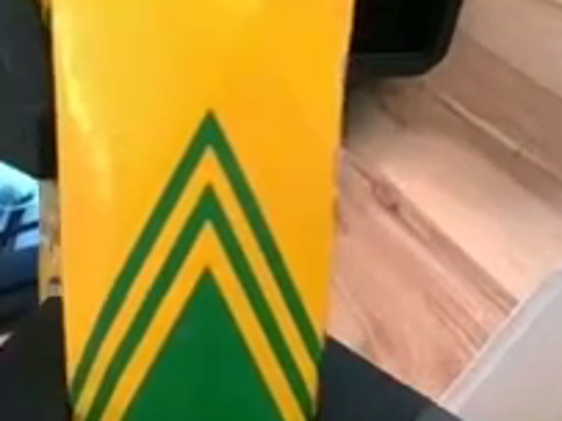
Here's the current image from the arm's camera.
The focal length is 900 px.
Query: What depth would a depth sensor at the camera report for the surface at (427,330) in m?
Result: about 0.372 metres
Query: From the camera, how far is the surface at (483,400) in m?
Result: about 0.342 metres
Query: I need the actual distance from the surface at (294,128) to the surface at (546,18), not the on-screen one. Report lengths in m.
Result: about 0.343 metres
Query: How far into the scene is the surface at (347,336), counting from the camera in m?
Result: about 0.404 metres
Query: Where along the depth axis is the surface at (89,109), counting from the camera in m?
Result: about 0.070 metres
Query: Estimate the true distance between the surface at (89,109) and the surface at (491,209). Report lengths in m.
Result: about 0.317 metres
